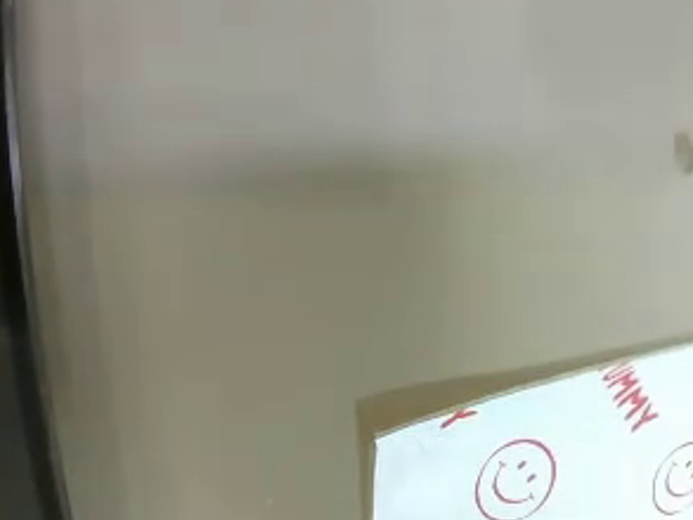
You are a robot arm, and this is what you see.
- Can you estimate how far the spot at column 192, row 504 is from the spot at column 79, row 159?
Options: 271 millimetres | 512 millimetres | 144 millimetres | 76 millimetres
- 144 millimetres
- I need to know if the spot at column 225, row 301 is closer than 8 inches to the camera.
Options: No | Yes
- No
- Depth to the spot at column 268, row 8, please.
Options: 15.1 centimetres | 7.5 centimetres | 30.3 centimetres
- 30.3 centimetres
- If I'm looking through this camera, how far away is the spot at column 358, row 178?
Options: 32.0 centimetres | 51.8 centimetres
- 32.0 centimetres
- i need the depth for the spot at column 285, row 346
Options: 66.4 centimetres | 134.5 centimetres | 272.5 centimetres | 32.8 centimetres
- 32.8 centimetres
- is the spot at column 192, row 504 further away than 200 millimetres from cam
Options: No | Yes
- Yes
